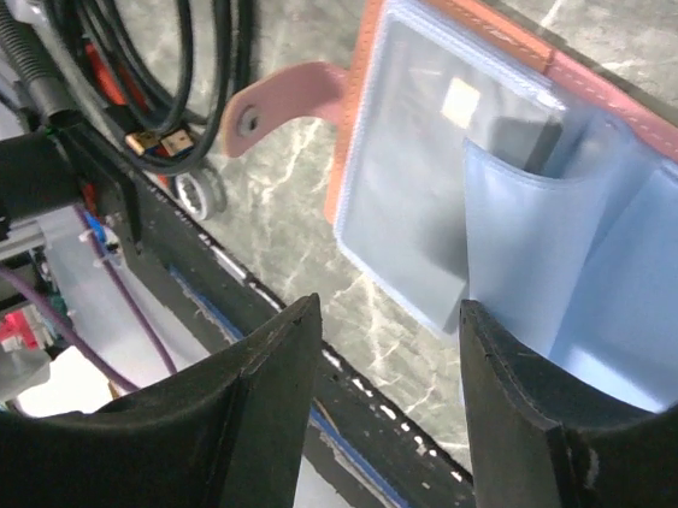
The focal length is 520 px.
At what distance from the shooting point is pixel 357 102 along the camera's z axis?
0.170m

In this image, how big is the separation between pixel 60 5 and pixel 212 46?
4.52 inches

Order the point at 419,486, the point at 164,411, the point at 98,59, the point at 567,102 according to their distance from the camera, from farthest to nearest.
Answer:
1. the point at 98,59
2. the point at 419,486
3. the point at 567,102
4. the point at 164,411

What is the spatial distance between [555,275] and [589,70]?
49mm

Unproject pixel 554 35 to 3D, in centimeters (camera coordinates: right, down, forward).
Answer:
(5.0, -5.1, 11.6)

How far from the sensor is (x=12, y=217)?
0.421 m

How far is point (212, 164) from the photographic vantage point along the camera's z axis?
28.3cm

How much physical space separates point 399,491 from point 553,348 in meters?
0.172

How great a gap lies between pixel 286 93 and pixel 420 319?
88 millimetres

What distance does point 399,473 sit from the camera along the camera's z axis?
10.65 inches

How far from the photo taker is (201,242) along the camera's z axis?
342 mm

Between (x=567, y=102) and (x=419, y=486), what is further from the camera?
(x=419, y=486)

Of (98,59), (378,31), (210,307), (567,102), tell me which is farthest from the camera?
(210,307)

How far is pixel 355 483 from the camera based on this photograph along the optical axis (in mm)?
306

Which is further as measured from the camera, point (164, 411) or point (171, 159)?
point (171, 159)

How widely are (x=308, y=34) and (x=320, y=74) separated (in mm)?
19

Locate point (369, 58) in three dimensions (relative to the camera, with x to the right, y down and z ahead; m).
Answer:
(0.009, -0.059, 0.157)

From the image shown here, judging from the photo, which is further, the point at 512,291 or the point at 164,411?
the point at 512,291

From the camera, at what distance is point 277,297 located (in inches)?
11.57

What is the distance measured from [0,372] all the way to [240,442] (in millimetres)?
1626

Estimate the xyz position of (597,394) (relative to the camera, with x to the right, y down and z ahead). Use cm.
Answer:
(4.0, 2.2, 7.6)

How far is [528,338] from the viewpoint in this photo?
136 mm

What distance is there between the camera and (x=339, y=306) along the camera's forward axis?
0.246 meters
